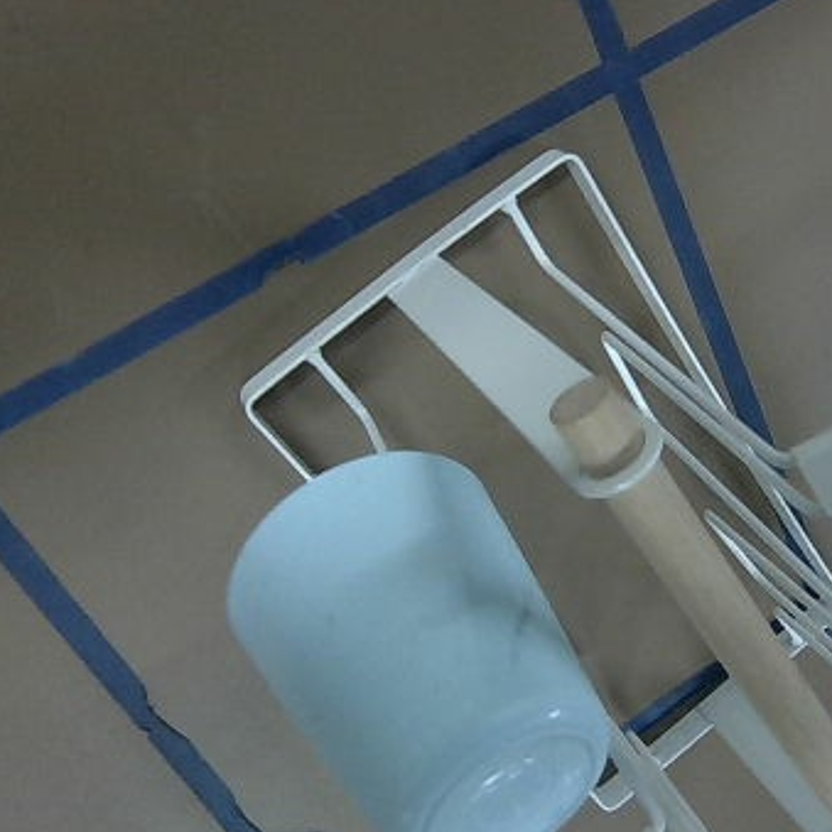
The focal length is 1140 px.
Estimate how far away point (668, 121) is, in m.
0.384
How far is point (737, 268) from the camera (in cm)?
41.3
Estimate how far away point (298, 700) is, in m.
0.238
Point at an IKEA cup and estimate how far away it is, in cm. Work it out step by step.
Location: (391, 614)
Edges: (310, 737), (537, 586)
Size in pixels = sqrt((537 - 310)**2 + (737 - 586)**2) = 273 px
Real size ~ 5.7 cm
Depth = focal length * real size / size in pixels = 1140 * 5.7 / 273 = 23.8 cm
